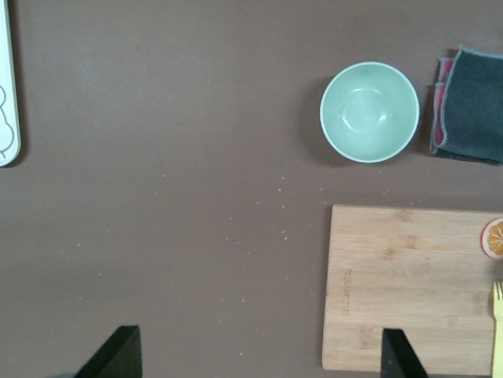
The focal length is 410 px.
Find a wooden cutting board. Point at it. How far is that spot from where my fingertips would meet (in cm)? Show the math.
Where the fingertips would meet: pixel (265, 338), depth ~ 16.4 cm
Wooden cutting board: pixel (427, 288), depth ~ 56.5 cm
Ahead = object depth - fingertip depth = 56.5 - 16.4 = 40.1 cm
Right of the fingertips ~ 19.8 cm
Down from the fingertips ~ 7.8 cm
Straight-line distance = sqrt(ahead**2 + right**2 + down**2) = sqrt(40.1**2 + 19.8**2 + 7.8**2) = 45.4 cm
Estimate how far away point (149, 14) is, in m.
0.524
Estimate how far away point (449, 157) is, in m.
0.550
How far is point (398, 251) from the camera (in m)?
0.556
